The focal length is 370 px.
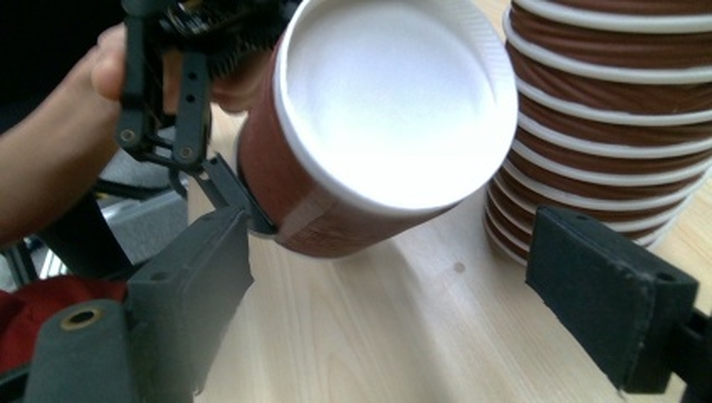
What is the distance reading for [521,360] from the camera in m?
0.163

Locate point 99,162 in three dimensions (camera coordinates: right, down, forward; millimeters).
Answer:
(-183, -28, 260)

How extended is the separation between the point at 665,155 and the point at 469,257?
0.103 metres

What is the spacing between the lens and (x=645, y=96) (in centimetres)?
11.0

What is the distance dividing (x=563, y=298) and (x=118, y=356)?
0.089 metres

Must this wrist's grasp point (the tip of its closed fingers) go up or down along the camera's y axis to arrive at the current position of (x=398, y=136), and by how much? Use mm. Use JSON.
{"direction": "up", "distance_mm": 22}

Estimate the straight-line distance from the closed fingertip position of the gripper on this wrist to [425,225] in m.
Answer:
0.118

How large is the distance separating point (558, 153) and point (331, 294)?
0.132m

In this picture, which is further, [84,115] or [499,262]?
[84,115]

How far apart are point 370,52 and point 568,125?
0.083 metres

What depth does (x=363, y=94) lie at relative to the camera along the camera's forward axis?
0.088 metres

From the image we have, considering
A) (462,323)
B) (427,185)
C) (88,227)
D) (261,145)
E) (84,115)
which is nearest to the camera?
(427,185)

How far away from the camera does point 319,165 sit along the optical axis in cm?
7.9

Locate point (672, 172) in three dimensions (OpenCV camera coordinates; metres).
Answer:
(0.113, -0.010, 0.129)

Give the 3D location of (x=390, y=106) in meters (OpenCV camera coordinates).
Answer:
(0.009, -0.023, 0.090)

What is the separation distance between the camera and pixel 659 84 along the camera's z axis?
10.7 cm

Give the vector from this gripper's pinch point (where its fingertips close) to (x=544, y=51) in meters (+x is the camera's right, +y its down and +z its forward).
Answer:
(0.054, -0.056, 0.008)

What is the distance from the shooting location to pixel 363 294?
7.86 inches

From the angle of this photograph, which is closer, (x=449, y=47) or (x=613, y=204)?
(x=449, y=47)

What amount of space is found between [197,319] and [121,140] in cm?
10.2

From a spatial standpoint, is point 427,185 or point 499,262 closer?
point 427,185

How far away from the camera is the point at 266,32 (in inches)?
6.50

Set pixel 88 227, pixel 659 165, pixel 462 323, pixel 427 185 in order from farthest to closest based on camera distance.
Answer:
pixel 88 227, pixel 462 323, pixel 659 165, pixel 427 185

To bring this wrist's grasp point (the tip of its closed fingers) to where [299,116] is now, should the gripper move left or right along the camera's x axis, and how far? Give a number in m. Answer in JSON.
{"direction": "left", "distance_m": 0.021}

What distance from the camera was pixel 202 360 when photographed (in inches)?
2.80

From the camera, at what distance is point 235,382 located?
0.179m

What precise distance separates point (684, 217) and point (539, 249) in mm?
166
